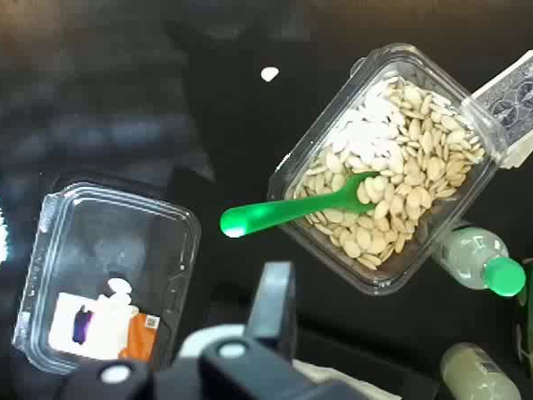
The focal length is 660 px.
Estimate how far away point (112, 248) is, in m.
0.594
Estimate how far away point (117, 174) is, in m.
0.587
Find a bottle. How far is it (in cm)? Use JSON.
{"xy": [471, 254], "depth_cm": 55.6}
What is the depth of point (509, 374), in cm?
63.2
